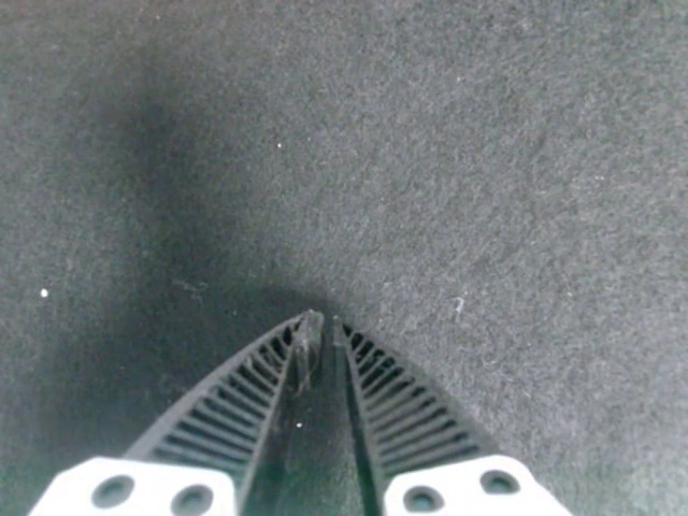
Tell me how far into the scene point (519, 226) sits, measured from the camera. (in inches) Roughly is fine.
5 inches.
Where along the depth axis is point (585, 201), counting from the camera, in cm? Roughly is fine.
14 centimetres.
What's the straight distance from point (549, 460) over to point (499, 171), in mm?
83 millimetres.
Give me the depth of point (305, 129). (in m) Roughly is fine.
0.16 metres.
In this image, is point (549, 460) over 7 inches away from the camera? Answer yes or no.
No.
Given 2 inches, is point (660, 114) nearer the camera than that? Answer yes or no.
No.
